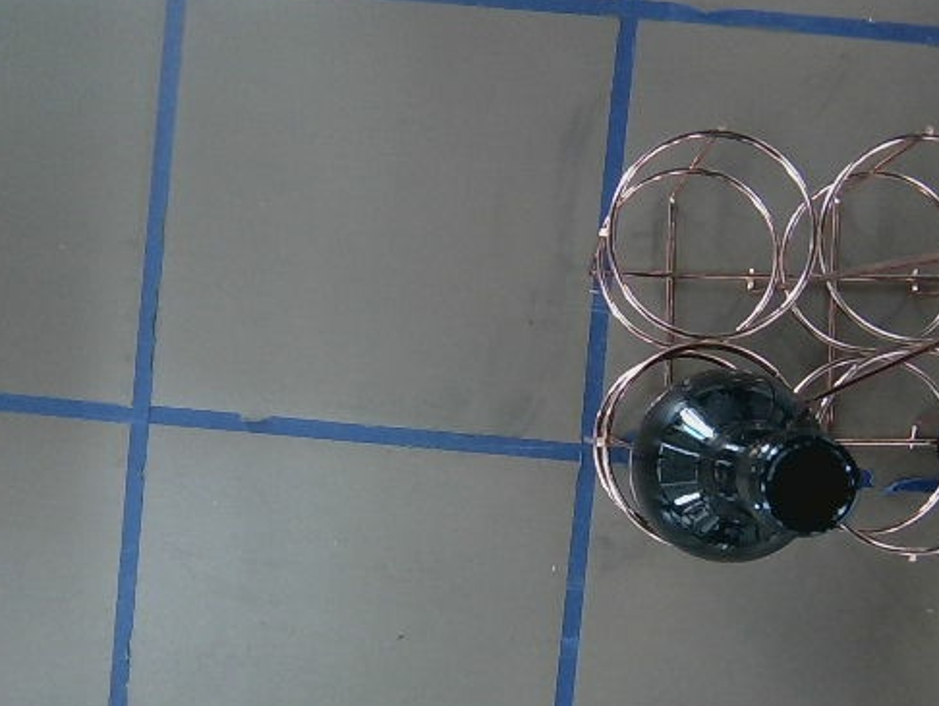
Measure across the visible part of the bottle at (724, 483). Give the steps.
Real size ≈ 7.0 cm
Edges: (663, 539), (806, 408)
Size in pixels = sqrt((806 - 663)^2 + (539 - 408)^2) = 194 px
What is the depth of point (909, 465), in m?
0.483
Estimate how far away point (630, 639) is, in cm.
48.8
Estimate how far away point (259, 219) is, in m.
0.481
